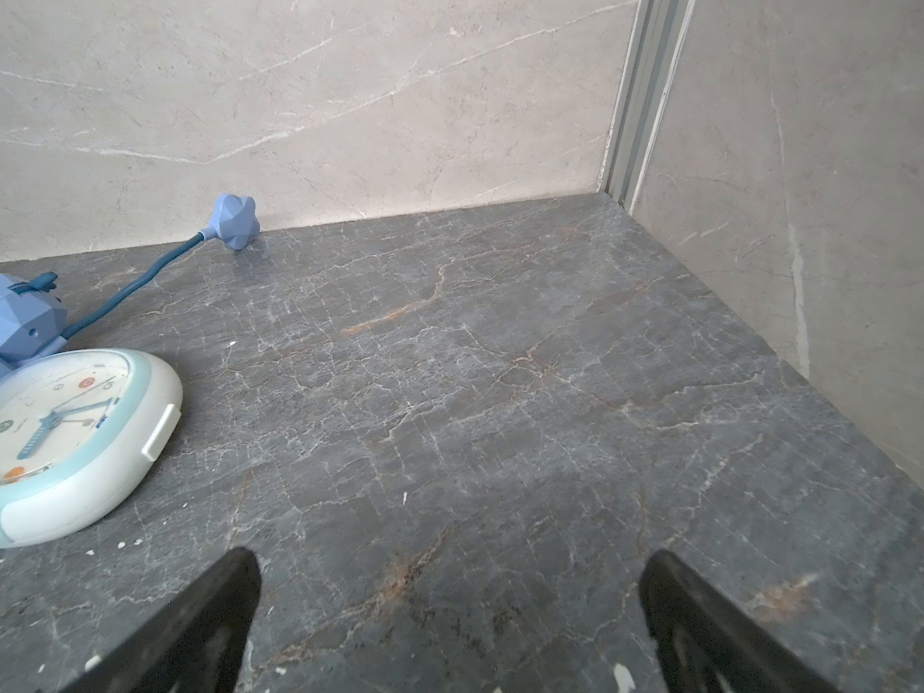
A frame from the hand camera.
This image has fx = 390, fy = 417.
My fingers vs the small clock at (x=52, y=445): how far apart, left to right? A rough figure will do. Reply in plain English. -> The left/right gap between the gripper fingers and the small clock at (x=52, y=445) measures 20 centimetres left.
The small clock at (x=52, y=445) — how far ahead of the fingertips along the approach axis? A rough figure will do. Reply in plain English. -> Counting only the direction the gripper points, the small clock at (x=52, y=445) is ahead of the jaw tips by 9 centimetres.
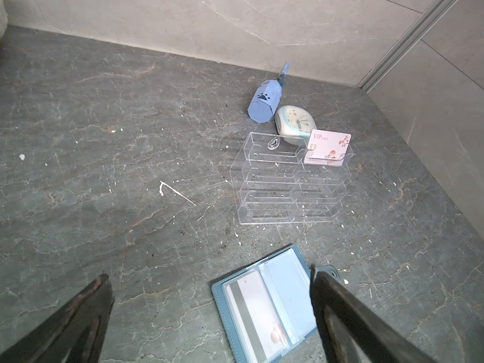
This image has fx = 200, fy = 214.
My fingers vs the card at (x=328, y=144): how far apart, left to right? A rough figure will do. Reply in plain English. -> The left/right gap between the gripper fingers and the card at (x=328, y=144) measures 20 centimetres right.
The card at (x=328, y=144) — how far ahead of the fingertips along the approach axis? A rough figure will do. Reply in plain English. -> Counting only the direction the gripper points, the card at (x=328, y=144) is ahead of the jaw tips by 27 centimetres.
